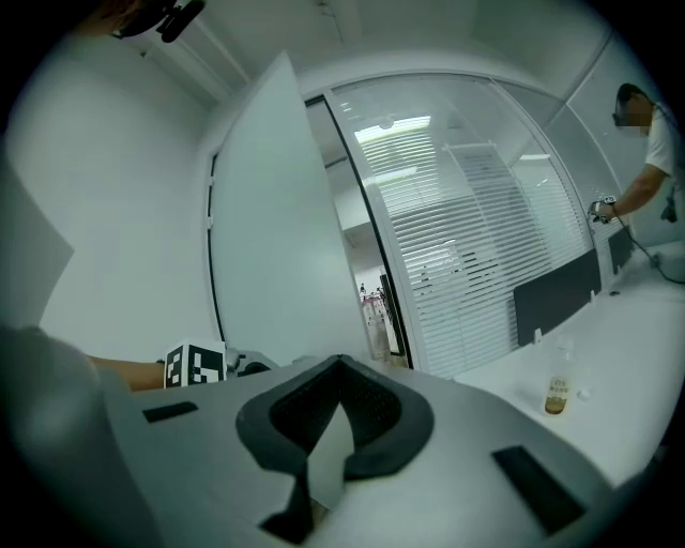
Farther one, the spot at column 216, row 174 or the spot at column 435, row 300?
spot at column 216, row 174
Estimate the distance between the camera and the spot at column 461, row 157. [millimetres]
521
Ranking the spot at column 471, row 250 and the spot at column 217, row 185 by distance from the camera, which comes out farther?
spot at column 217, row 185
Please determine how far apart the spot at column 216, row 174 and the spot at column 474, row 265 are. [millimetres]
1549
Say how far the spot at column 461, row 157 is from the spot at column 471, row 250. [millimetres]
427
